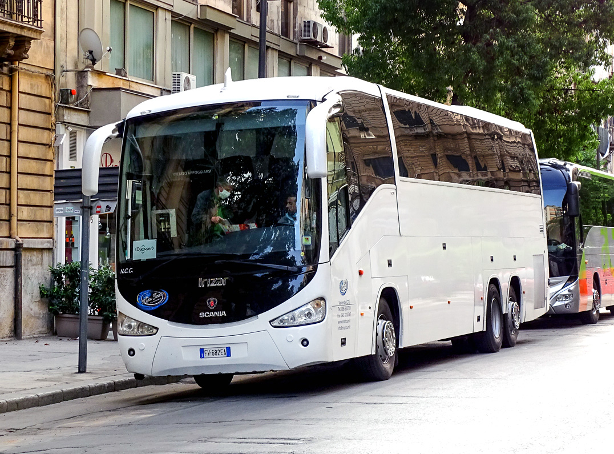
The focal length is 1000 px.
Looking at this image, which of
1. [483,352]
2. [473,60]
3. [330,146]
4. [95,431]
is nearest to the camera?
[95,431]

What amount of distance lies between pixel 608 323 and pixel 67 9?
13.3 meters

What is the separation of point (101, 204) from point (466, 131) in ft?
21.3

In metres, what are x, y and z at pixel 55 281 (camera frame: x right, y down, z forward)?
(-4.69, 1.02, 18.73)

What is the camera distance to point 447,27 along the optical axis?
24453 millimetres

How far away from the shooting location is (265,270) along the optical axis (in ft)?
33.4

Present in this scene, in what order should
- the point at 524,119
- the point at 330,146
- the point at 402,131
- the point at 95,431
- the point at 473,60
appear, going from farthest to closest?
the point at 524,119, the point at 473,60, the point at 402,131, the point at 330,146, the point at 95,431

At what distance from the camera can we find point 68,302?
1834cm

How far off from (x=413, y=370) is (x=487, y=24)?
13.6m

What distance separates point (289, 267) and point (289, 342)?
0.75 metres

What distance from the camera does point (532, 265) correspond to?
17750 millimetres

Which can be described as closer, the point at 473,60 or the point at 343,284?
the point at 343,284

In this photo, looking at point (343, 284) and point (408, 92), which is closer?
point (343, 284)

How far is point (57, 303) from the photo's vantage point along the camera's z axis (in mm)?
18312

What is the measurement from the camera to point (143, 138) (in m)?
11.0

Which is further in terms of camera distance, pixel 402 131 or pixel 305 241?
pixel 402 131

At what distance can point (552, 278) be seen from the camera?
830 inches

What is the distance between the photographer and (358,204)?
11117 millimetres

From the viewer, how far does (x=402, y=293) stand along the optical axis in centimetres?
1216

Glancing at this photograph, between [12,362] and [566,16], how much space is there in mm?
16621

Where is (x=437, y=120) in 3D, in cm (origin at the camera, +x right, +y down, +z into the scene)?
(182, -148, 1394)

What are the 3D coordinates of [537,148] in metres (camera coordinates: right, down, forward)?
(7.20, -2.44, 31.34)

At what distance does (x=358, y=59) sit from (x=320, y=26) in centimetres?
475
